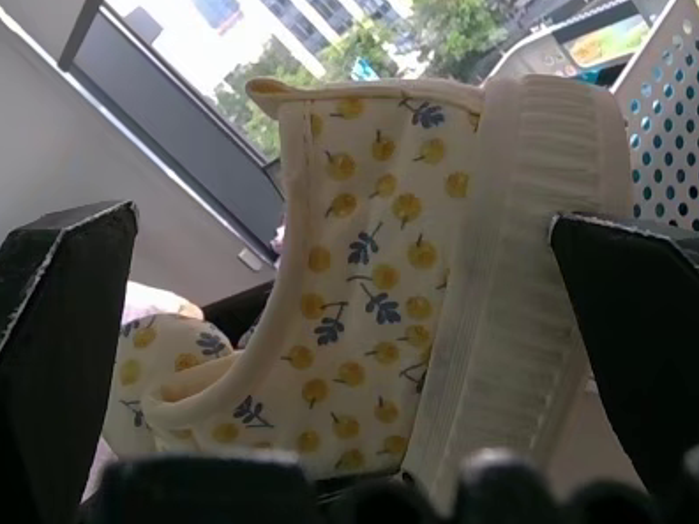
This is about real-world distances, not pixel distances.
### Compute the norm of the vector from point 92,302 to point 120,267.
14 millimetres.

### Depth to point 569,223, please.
98 millimetres.

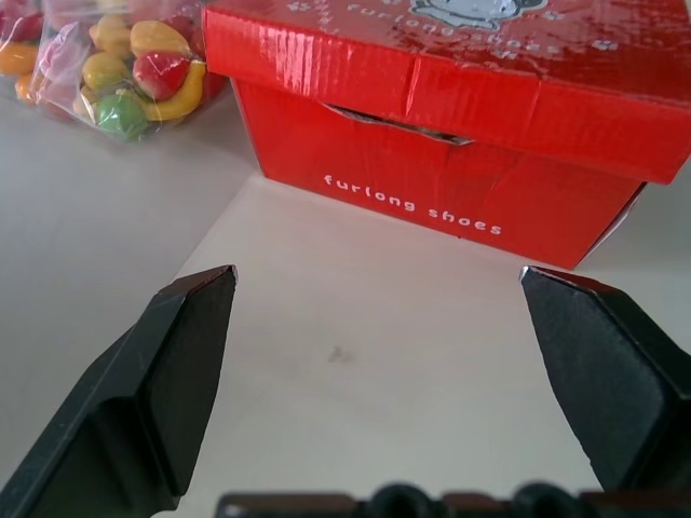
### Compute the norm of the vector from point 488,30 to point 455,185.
68 millimetres.

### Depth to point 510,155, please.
179 millimetres.

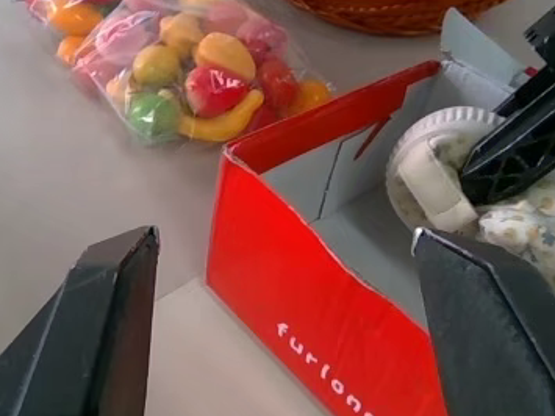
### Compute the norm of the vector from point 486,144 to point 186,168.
177 millimetres.

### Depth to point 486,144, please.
249 millimetres.

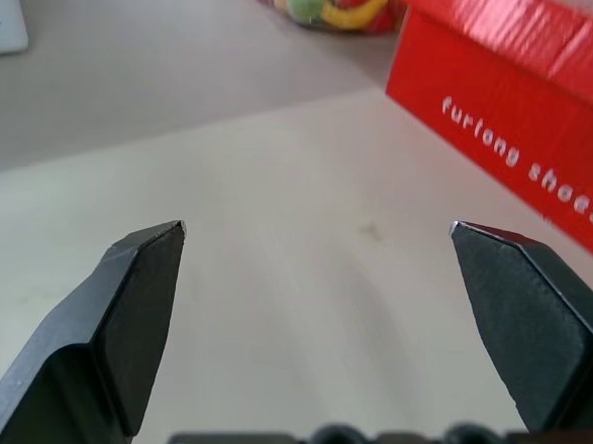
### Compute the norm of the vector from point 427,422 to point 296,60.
246 millimetres.

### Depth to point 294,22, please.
326 millimetres.

